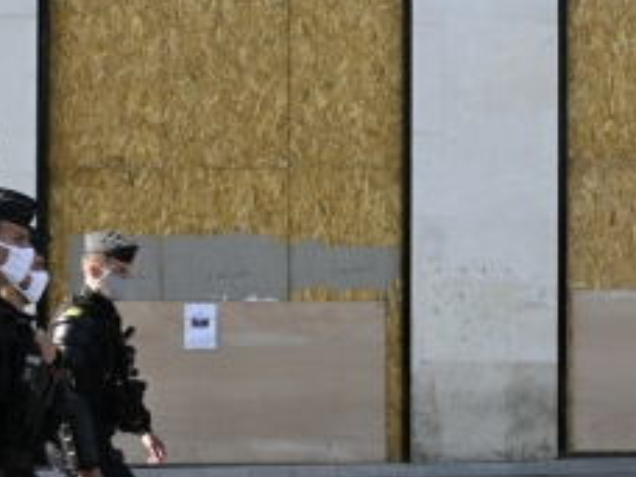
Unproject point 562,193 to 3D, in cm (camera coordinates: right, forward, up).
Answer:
(251, 1519, 46)

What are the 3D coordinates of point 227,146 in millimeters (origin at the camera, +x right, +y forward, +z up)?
(-923, 15149, 935)

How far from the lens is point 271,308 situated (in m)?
15.1

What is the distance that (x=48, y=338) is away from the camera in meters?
5.56

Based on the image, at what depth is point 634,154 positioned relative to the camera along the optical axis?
15.3 meters

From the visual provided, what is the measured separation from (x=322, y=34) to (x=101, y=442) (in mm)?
9194

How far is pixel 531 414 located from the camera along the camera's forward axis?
15.0m

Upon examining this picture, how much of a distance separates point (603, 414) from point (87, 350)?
9697 mm

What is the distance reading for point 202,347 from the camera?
1508cm

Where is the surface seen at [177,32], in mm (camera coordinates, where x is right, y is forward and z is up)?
(-1435, 15204, 2102)

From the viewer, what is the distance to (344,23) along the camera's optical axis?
1527 cm

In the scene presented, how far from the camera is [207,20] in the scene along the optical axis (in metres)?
15.2

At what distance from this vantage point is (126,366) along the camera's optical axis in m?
6.71

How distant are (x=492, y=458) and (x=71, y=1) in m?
6.36

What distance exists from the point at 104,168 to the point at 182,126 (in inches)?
35.5

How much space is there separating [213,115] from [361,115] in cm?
151

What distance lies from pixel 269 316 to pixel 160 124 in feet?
7.39

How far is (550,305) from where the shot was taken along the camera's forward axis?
1503cm
